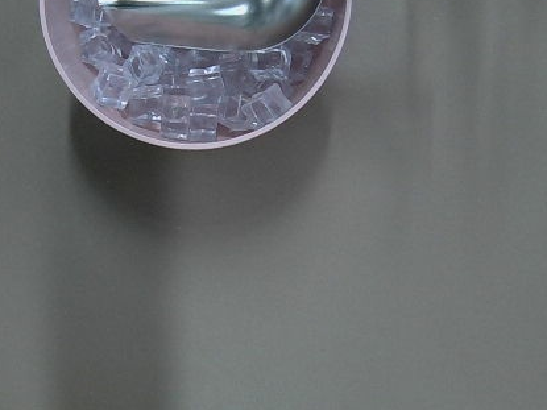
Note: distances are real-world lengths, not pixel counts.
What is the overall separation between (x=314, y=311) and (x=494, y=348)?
138 millimetres

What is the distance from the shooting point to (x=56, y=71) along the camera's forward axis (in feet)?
1.56

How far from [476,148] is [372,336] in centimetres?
16.6

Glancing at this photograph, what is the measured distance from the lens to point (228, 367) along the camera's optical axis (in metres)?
0.46

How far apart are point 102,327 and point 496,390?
0.30 m

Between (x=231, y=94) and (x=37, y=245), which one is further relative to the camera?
(x=37, y=245)

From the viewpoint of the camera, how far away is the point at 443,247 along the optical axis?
1.565 ft

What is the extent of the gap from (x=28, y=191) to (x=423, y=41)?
0.33 m

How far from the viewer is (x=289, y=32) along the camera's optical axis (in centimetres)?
39.2

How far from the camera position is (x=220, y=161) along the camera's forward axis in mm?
475

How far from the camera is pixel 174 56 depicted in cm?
41.9

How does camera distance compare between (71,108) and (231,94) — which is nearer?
(231,94)

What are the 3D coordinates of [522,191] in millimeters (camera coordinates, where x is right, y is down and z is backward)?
(190, -10, -484)

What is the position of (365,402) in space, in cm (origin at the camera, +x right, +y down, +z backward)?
(7.0, 15.0, -46.3)

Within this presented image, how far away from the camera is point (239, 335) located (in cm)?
46.3

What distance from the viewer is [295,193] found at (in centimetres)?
47.5

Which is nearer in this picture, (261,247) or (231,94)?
(231,94)

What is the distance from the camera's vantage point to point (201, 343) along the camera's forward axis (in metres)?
0.46

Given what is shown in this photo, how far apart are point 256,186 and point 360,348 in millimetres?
147

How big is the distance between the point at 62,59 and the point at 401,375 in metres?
0.33

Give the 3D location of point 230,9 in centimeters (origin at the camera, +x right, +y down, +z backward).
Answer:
(-2.7, -12.1, -38.2)
